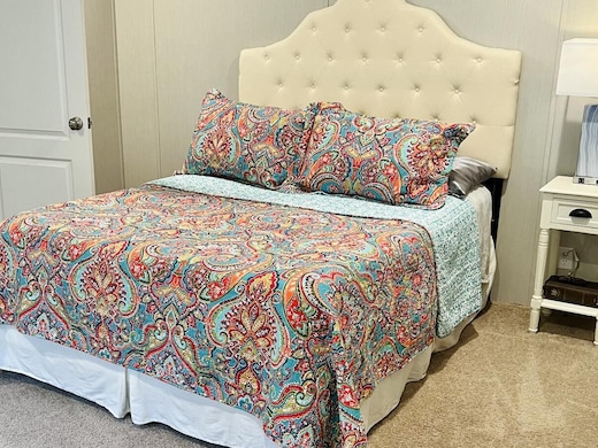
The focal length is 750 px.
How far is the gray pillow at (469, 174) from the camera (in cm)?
357.8
